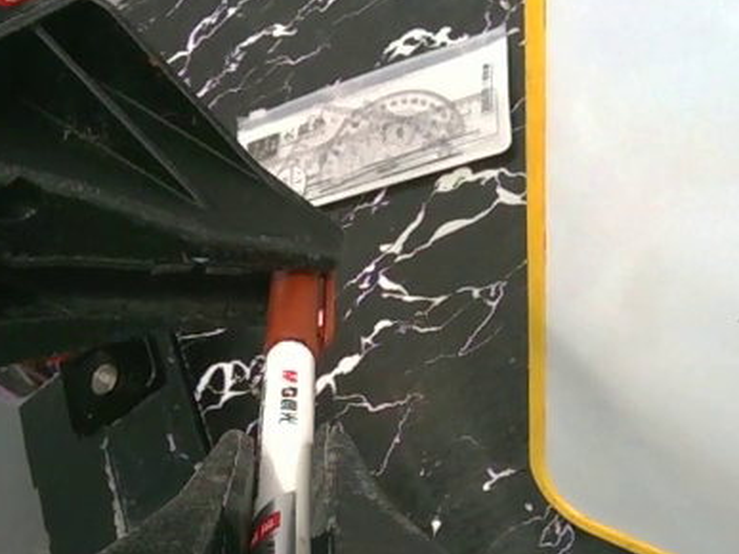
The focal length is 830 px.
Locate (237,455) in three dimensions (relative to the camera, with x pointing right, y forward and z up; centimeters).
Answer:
(-2.0, 12.3, -2.7)

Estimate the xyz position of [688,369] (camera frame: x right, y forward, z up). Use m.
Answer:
(0.094, 0.248, -0.028)

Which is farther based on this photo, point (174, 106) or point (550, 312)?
point (550, 312)

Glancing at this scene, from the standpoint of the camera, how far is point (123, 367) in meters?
0.494

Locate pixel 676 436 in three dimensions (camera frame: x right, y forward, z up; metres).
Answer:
(0.096, 0.261, -0.050)

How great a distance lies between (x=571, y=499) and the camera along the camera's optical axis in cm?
30.4

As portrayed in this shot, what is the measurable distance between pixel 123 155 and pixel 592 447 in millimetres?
192

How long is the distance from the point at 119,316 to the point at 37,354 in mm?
18

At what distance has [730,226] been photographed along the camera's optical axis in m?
0.221

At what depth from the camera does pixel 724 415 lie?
0.811 feet

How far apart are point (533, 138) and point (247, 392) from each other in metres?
0.249

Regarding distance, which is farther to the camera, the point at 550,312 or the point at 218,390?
the point at 218,390

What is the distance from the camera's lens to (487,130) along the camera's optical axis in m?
0.436

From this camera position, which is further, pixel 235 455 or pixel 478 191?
pixel 478 191

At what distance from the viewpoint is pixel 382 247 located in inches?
17.42

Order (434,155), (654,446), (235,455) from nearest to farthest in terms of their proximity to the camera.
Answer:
1. (235,455)
2. (654,446)
3. (434,155)

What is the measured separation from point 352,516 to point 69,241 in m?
0.079

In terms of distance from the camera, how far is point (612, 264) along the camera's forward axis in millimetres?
248

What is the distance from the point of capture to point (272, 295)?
0.595 feet

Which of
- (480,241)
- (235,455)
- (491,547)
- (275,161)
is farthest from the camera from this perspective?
(275,161)

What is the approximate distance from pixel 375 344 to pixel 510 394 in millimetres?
78

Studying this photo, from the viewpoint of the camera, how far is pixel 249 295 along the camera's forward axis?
18.4cm

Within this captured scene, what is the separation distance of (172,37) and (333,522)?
581 millimetres
